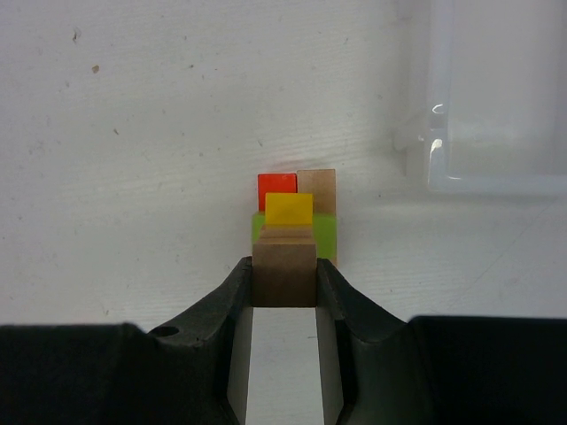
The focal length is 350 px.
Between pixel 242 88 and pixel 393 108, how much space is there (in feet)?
0.354

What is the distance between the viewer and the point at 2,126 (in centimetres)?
26.1

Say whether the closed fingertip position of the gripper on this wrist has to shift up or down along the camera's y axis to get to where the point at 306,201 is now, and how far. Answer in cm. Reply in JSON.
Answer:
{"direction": "up", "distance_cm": 2.6}

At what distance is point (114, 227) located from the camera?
26.2cm

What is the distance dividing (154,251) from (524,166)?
273 mm

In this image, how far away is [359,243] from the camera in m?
0.252

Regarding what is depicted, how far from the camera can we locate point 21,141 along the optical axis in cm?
26.1

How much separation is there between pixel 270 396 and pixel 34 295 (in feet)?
0.657

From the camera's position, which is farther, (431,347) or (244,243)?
(244,243)

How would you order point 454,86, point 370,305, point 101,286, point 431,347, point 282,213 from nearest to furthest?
point 431,347 → point 370,305 → point 282,213 → point 454,86 → point 101,286

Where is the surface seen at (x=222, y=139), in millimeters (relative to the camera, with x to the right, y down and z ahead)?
(-49, -57, 251)

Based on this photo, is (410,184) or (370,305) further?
(410,184)

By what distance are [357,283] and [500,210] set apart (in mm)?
113

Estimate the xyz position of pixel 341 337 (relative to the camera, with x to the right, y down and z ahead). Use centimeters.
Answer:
(1.1, 2.5, 7.2)

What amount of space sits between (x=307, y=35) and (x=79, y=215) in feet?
0.704

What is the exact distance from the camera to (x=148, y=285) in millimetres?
264

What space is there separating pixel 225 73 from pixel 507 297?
25.8 centimetres

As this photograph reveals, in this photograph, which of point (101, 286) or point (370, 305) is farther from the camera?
point (101, 286)

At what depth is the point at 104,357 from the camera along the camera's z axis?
3.3cm

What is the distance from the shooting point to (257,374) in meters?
0.264

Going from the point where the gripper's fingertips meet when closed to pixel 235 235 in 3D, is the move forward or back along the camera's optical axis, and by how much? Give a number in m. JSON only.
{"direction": "forward", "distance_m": 0.107}

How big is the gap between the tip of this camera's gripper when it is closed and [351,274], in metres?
0.116

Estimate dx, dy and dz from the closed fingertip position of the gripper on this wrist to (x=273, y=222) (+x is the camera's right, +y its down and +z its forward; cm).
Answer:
(-0.7, -1.5, 3.0)

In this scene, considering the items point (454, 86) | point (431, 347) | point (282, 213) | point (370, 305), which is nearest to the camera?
point (431, 347)

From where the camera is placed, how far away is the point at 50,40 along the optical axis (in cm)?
25.3

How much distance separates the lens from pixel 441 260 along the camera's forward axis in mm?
249

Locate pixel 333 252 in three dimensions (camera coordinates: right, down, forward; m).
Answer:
(0.025, 0.021, 0.206)
